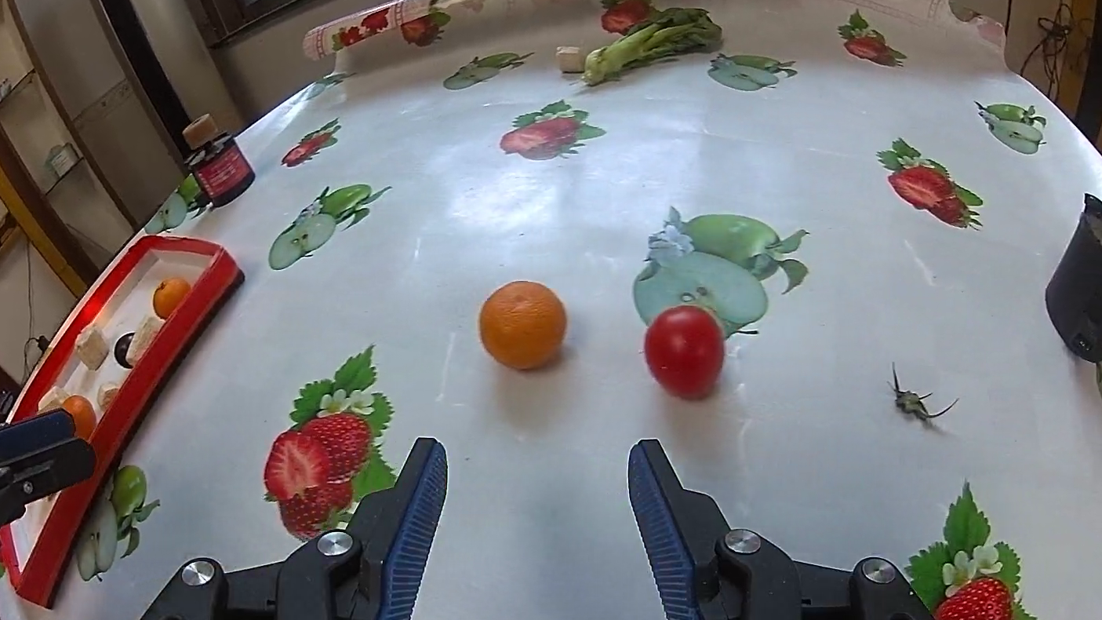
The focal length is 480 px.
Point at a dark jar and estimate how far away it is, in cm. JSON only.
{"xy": [218, 166], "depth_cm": 38.3}
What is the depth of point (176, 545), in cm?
17.3
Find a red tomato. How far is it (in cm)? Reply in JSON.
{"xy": [685, 347], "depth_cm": 16.0}
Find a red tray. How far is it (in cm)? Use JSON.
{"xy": [140, 379], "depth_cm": 22.7}
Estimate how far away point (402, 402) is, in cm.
20.3
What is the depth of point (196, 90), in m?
1.425
